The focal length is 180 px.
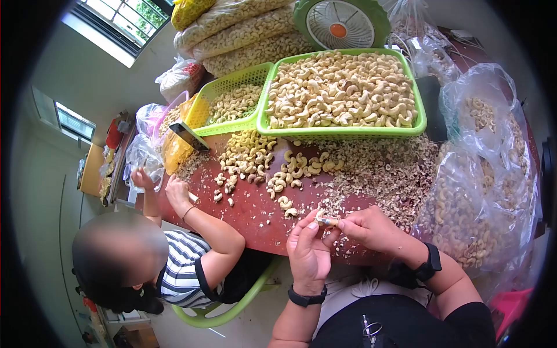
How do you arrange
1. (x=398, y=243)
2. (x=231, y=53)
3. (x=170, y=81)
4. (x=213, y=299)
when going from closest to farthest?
(x=398, y=243) → (x=213, y=299) → (x=231, y=53) → (x=170, y=81)

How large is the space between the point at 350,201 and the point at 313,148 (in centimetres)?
14.9

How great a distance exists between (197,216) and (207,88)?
1.682 feet

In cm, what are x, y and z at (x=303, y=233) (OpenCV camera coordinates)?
(3.0, 7.4, 25.4)

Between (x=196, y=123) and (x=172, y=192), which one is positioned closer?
(x=172, y=192)

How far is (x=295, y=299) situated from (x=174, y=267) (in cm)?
29.3

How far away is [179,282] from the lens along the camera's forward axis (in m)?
0.298

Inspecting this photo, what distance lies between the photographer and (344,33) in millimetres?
320

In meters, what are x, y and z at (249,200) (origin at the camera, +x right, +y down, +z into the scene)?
(-0.084, 0.043, 0.437)

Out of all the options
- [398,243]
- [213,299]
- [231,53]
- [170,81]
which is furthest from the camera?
[170,81]

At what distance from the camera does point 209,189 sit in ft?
1.673

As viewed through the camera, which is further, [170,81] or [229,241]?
[170,81]

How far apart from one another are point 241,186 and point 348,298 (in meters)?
0.387

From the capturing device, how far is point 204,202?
19.87 inches

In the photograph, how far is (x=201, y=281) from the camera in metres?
0.315

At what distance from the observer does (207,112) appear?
606 mm

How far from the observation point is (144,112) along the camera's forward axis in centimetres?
74.6

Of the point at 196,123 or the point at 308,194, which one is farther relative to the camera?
the point at 196,123

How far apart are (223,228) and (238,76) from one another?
1.644ft

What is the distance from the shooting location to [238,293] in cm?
51.0

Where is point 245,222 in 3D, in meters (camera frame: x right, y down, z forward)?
(-0.095, 0.098, 0.427)

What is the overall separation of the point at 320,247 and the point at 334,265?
0.586ft

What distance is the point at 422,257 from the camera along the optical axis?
0.196 meters
